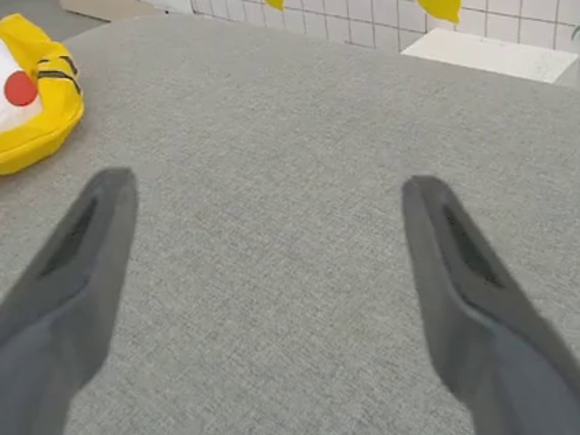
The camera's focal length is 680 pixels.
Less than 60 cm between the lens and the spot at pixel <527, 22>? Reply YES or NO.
NO

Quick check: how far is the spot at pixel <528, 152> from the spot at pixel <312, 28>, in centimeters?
86.6

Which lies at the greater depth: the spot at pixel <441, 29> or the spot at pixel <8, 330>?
spot at pixel <441, 29>

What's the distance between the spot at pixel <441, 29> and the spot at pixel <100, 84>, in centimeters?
66.1

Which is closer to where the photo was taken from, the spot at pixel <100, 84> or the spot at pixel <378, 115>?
spot at pixel <378, 115>

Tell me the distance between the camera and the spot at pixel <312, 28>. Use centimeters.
116.3

